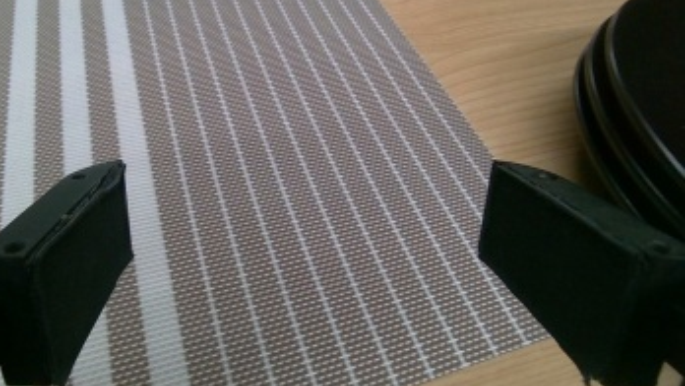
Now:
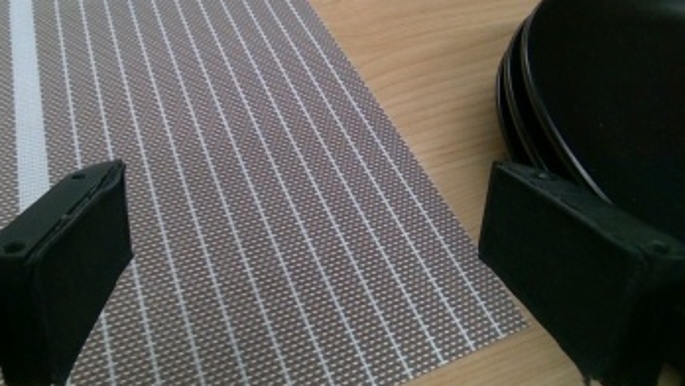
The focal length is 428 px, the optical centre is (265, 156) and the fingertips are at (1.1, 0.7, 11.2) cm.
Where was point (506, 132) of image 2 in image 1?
[588, 131]
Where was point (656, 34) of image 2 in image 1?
out of view
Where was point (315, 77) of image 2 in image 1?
[390, 72]
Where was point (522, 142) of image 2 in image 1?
[606, 140]
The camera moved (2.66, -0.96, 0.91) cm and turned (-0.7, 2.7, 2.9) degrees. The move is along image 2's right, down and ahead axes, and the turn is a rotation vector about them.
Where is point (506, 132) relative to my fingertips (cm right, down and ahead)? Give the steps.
In image 1: (588, 131)
Lens distortion: small
Without the rotation = (588, 131) rotated by (0.7, -2.7, -2.9) degrees = (556, 111)
Parallax in x = 556 - 506 = 50 px
Pixels from centre = 556 - 265 = 291 px
Depth = (focal length × move right - pixels from centre × move ahead) / parallax = (428 × 2.66 - 291 × 0.91) / 50 = (1138.48 - 264.81) / 50 = 873.67 / 50 = 17.5 cm
Right of the camera = (x - centre x) × depth / focal length = (506 - 265) × 17.5 / 428 = 9.9 cm
Down from the camera = (y - centre y) × depth / focal length = (132 - 156) × 17.5 / 428 = -1.0 cm
From the fingertips = (right, down, depth) - fingertips = (9.9, -1.0, 17.5) - (1.1, 0.7, 11.2) = (8.8, -1.7, 6.3) cm
Between the fingers? no
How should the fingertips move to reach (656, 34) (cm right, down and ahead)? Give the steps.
In image 1: out of view, so can't triangulate
Depth ≈ 20.7 cm
Right of the camera ≈ 19.1 cm
Down from the camera ≈ -6.0 cm
From the fingertips = (right, down, depth) - fingertips = (19.1, -6.0, 20.7) - (1.1, 0.7, 11.2) = (18.0, -6.7, 9.5) cm
Between the fingers? no
